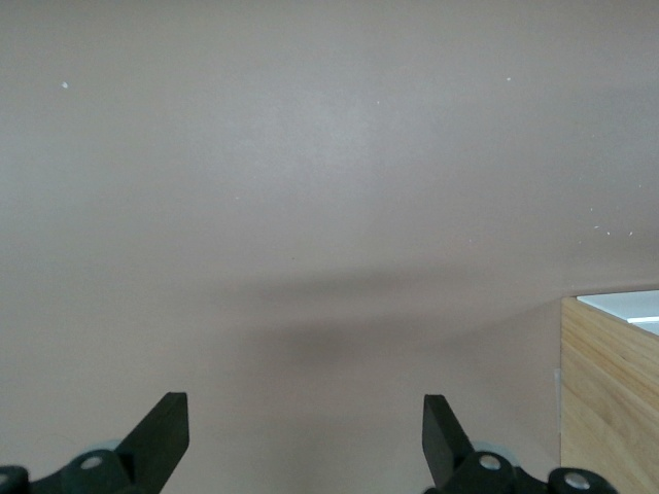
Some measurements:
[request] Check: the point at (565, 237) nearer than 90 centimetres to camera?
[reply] Yep
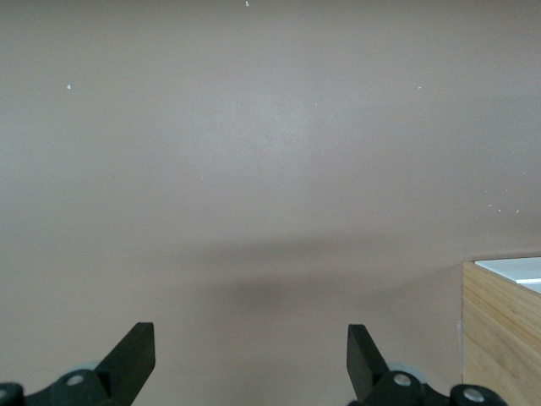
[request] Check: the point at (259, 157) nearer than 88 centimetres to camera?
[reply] Yep
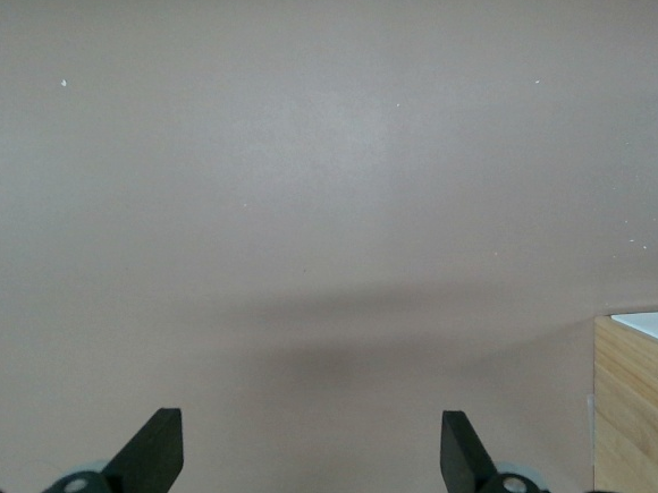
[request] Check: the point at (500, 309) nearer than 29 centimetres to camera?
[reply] Nope
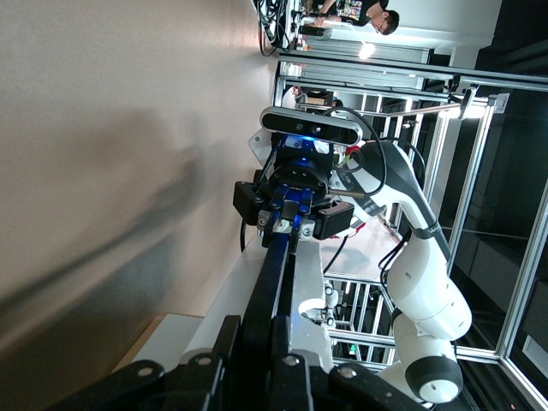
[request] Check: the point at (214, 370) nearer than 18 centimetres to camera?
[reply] Yep
